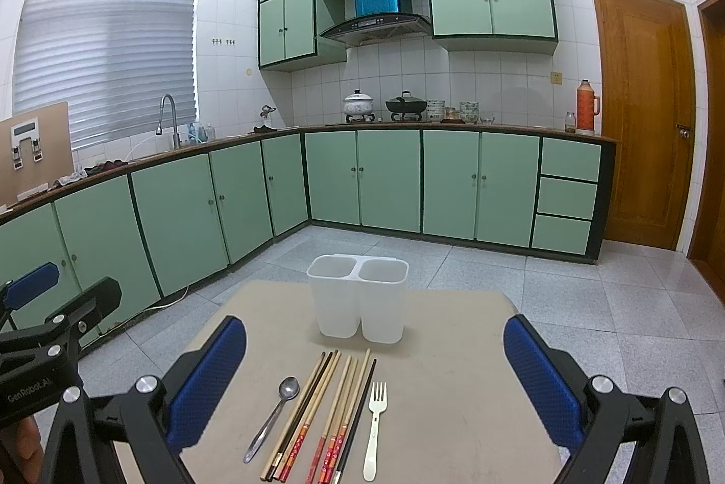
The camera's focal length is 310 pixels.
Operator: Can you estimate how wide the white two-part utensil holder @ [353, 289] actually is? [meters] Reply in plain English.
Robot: About 0.142 m across.
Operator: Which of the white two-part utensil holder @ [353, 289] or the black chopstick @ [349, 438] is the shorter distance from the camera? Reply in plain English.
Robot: Closer: the black chopstick
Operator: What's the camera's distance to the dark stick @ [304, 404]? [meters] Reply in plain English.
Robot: Estimated at 0.370 m.
